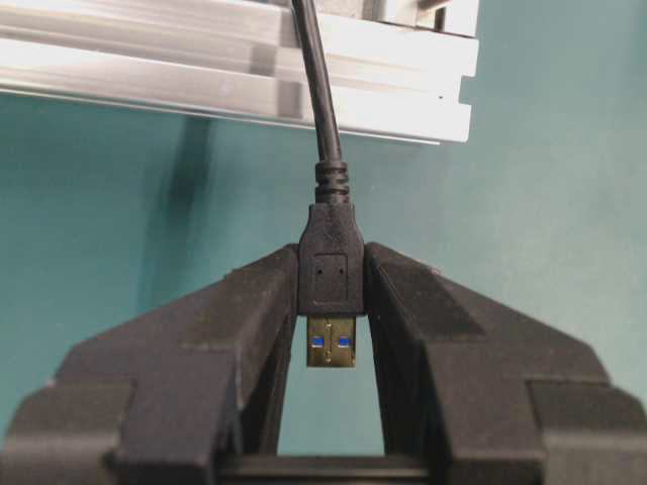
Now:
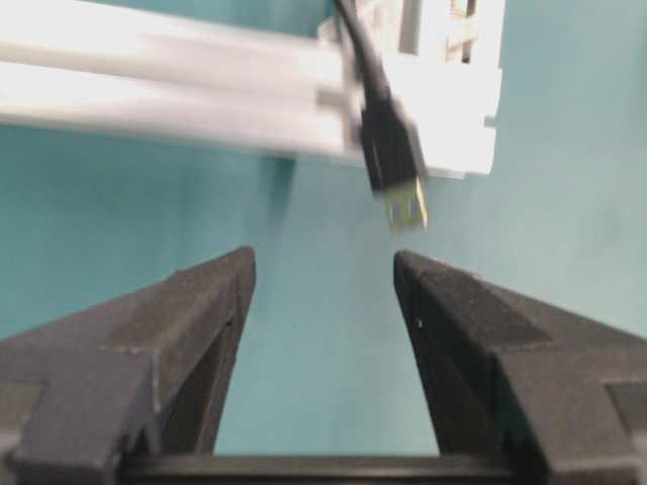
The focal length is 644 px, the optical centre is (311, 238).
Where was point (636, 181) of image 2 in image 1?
[629, 157]
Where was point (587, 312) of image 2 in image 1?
[571, 301]
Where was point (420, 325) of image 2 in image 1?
on the gripper
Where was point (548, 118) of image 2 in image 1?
[535, 86]
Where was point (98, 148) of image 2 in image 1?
[16, 113]
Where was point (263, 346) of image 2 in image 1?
hidden
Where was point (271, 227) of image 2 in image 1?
[219, 206]
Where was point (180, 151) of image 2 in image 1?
[113, 117]
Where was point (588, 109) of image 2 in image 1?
[580, 76]
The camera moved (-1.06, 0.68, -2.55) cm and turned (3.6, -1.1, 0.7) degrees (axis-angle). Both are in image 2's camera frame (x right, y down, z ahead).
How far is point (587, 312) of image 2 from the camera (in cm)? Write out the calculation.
In image 1: (571, 301)
Lens distortion: small
Without the rotation = (571, 301) rotated by (-3.6, 1.1, -0.7) degrees = (589, 340)
Parallax in y = 340 - 312 = 28 px
Pixels from centre = 340 - 238 = 102 px
Depth = (focal length * move down - pixels from centre * move ahead) / parallax = (644 * 0.68 - 102 * (-2.55)) / 28 = (437.92 - (-260.1)) / 28 = 698.02 / 28 = 24.9 cm
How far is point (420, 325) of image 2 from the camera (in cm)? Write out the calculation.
In image 1: it moves with the camera, so can't triangulate
Depth: about 15.0 cm
